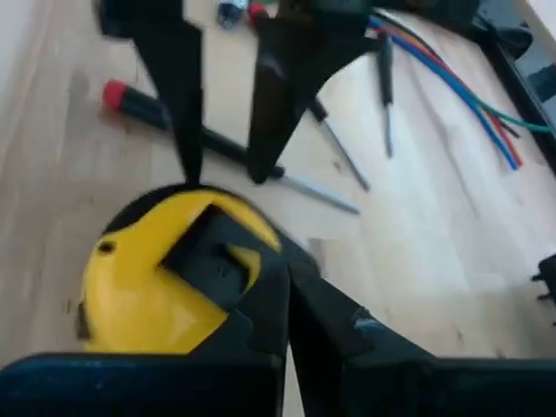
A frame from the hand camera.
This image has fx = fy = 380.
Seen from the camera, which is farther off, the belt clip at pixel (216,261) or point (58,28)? point (58,28)
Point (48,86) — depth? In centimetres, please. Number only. 19
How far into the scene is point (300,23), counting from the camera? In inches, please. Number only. 6
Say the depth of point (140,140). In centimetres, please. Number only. 20
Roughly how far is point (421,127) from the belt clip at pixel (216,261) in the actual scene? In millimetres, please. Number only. 288
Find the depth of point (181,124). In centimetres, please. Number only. 14
